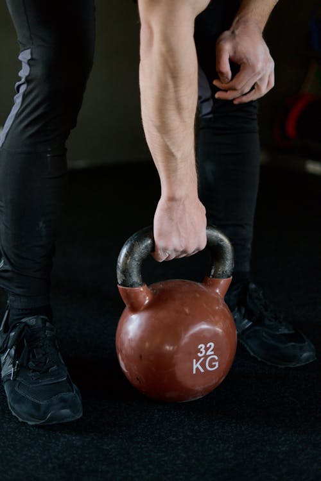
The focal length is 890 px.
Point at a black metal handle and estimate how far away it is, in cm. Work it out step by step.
Location: (147, 246)
Edge pixels: (118, 259), (232, 251)
Span in pixels = √((232 − 118)² + (259 − 251)²) = 114 px
Actual span ≈ 18.6 cm
Depth = focal length × actual span ÷ span in pixels = 890 × 18.6 ÷ 114 = 145.2 cm
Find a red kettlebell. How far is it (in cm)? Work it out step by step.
Location: (175, 324)
Edge pixels: (151, 227), (178, 401)
Span in pixels = √((178 − 151)² + (401 − 227)²) = 176 px
Actual span ≈ 28.4 cm
Depth = focal length × actual span ÷ span in pixels = 890 × 28.4 ÷ 176 = 143.6 cm
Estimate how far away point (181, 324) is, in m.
1.415
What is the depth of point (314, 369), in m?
1.614
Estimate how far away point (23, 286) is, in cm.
155.3
